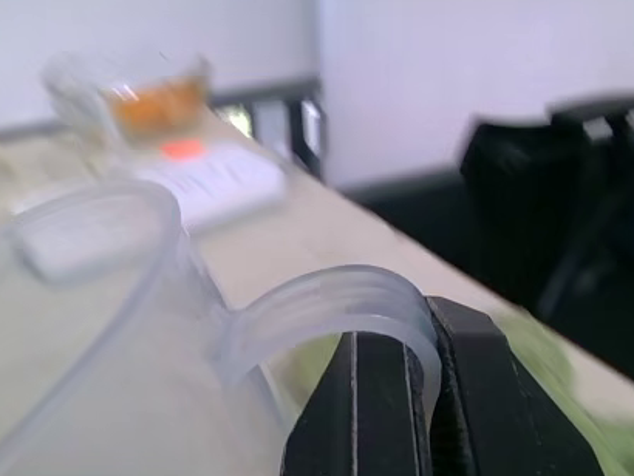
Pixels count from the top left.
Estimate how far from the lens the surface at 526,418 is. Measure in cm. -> Approx. 6.5 cm
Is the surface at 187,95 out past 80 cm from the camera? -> No
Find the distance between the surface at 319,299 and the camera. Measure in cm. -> Approx. 8.5 cm
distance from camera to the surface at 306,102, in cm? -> Approx. 88.0 cm
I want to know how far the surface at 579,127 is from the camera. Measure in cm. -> Approx. 83.8 cm
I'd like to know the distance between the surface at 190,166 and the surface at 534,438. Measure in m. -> Approx. 0.440 m
